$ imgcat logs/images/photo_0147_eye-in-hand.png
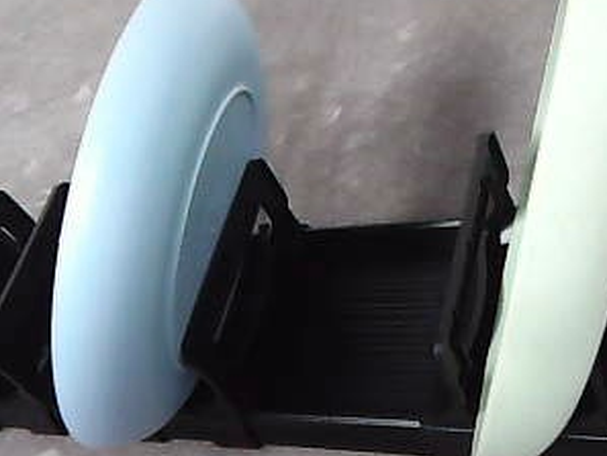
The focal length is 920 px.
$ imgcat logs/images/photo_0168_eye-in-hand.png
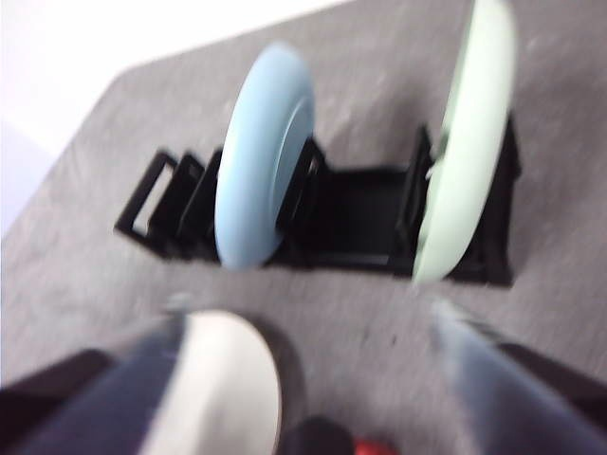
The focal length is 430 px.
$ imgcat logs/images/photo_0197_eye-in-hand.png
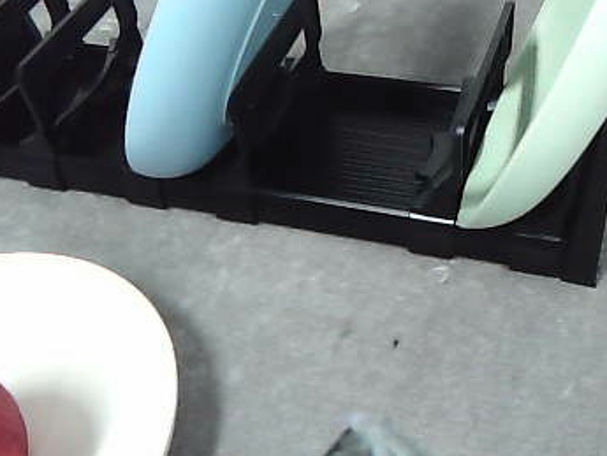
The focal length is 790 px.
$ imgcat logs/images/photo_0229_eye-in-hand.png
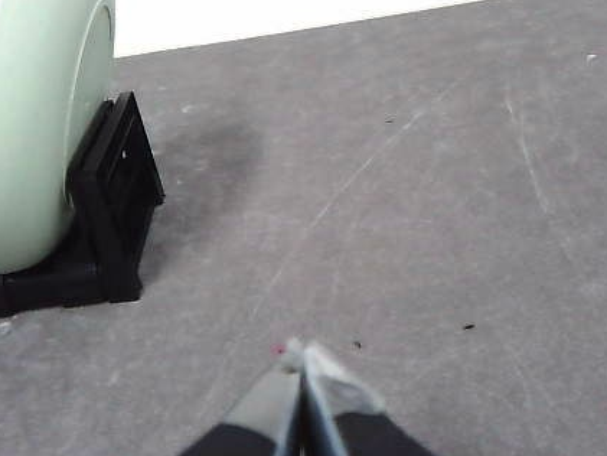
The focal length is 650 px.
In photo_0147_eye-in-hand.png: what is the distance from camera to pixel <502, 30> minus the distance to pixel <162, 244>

8.1 inches.

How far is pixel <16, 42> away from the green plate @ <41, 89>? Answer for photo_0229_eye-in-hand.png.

0.8 inches.

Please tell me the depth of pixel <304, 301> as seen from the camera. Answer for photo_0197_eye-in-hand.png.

15.2 inches.

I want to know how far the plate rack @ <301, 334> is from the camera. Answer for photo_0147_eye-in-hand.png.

17.3 inches.

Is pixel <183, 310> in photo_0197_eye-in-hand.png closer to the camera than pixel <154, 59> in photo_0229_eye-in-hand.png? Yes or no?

Yes.

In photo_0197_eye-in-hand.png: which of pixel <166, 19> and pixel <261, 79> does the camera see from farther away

Pixel <261, 79>.

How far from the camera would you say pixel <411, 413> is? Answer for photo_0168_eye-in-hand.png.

12.2 inches.

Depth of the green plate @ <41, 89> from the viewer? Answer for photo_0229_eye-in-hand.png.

10.8 inches.

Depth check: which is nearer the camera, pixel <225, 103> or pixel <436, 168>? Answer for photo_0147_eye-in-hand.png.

Pixel <225, 103>.

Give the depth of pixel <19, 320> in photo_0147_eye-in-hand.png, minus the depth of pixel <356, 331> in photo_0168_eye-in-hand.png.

3.4 inches.

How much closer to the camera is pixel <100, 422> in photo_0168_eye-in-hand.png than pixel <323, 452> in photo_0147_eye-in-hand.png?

12.4 inches.

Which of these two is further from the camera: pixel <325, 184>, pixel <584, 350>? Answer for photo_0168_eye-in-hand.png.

Pixel <325, 184>.

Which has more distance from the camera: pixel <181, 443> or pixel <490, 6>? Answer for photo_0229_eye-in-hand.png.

Pixel <490, 6>.

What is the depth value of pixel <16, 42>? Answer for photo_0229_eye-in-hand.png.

10.5 inches.

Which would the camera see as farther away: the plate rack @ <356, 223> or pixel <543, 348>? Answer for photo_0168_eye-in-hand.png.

The plate rack @ <356, 223>.

